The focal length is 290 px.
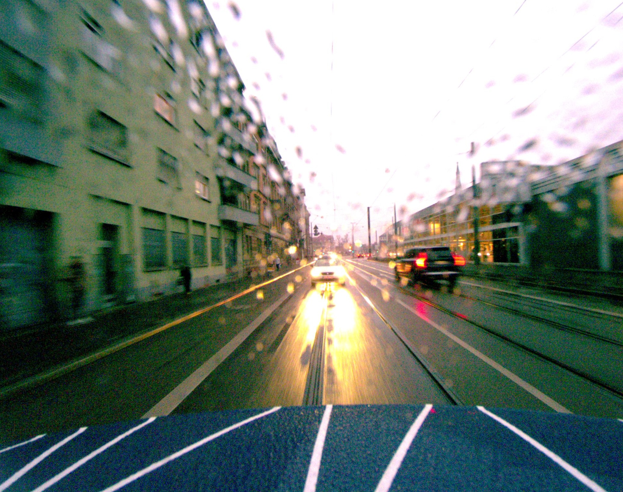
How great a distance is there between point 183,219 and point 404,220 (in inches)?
1667

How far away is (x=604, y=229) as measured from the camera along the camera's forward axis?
42.8 feet

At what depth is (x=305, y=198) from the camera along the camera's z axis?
7835cm

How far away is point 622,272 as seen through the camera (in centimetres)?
1236

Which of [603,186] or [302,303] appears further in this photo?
[603,186]

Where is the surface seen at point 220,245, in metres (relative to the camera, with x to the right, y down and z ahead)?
(-5.76, 0.01, 19.39)

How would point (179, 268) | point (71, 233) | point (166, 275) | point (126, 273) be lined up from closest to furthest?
point (71, 233)
point (126, 273)
point (166, 275)
point (179, 268)

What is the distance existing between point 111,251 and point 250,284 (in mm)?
8302

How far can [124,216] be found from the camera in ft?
35.2

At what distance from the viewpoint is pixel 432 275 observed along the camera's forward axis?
10.4 meters

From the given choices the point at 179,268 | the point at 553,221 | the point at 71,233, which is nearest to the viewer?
the point at 71,233

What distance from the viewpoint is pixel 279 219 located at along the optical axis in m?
40.7

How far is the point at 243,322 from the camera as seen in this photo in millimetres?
7851

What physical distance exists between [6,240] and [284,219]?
38.3 meters

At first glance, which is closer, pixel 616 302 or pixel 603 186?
pixel 616 302

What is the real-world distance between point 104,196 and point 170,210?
370cm

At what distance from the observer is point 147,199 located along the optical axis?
38.9ft

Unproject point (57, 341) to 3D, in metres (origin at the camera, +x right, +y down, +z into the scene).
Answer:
(-5.58, 2.11, 6.79)

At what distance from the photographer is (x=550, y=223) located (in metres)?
16.7

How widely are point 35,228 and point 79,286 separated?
71.2 inches

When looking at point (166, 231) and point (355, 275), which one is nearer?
point (166, 231)

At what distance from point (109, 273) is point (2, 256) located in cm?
333

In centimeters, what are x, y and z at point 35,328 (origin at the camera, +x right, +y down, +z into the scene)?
(-668, 202, 753)
